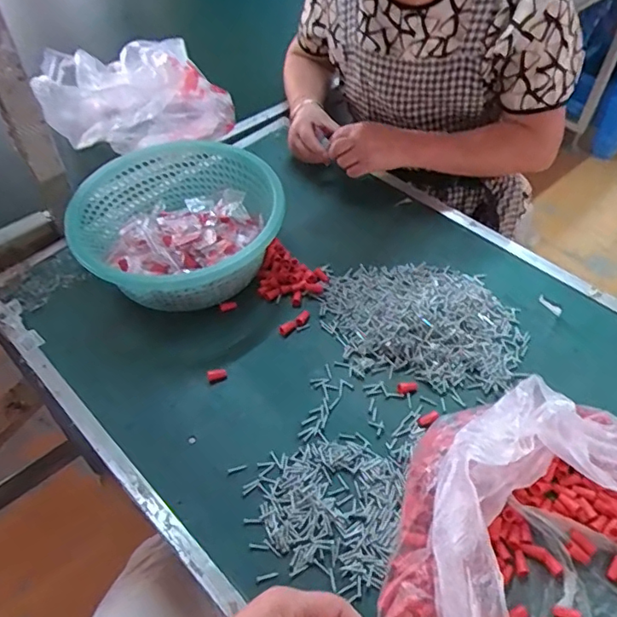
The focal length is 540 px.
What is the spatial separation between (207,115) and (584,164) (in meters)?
1.847

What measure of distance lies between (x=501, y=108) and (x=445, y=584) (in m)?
0.717

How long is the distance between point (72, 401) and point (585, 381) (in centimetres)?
61.5

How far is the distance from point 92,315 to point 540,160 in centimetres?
71.1

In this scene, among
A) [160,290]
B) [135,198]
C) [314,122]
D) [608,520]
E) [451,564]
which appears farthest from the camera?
[314,122]

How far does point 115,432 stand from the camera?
61.7cm

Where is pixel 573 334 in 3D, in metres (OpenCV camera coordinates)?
(0.341, 0.033, 0.700)

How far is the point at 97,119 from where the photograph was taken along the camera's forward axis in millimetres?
941

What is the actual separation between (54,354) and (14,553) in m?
0.786

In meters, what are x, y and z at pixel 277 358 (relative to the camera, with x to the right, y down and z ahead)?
(-0.039, 0.062, 0.676)

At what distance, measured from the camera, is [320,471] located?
1.896ft

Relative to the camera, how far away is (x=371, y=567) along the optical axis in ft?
1.700

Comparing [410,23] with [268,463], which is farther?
[410,23]

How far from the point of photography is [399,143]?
0.813 metres

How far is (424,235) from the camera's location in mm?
824

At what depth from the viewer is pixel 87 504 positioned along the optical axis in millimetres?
1273

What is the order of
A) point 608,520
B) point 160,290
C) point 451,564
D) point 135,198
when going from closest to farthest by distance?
point 451,564 → point 608,520 → point 160,290 → point 135,198

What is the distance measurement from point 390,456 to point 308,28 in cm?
77.2

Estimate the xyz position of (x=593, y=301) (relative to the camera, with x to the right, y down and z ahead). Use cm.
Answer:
(38.2, -1.0, 72.8)

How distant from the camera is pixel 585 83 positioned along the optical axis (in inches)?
84.07

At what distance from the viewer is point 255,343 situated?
69.2cm

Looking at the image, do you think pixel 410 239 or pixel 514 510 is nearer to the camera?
pixel 514 510
